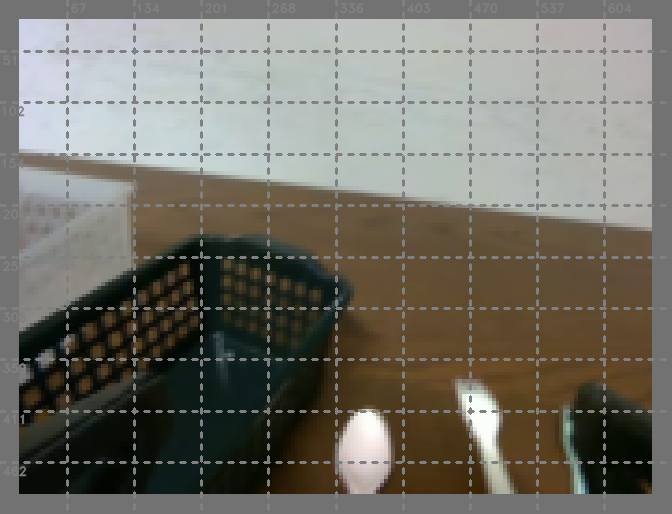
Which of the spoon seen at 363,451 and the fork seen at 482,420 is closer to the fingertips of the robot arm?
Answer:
The spoon.
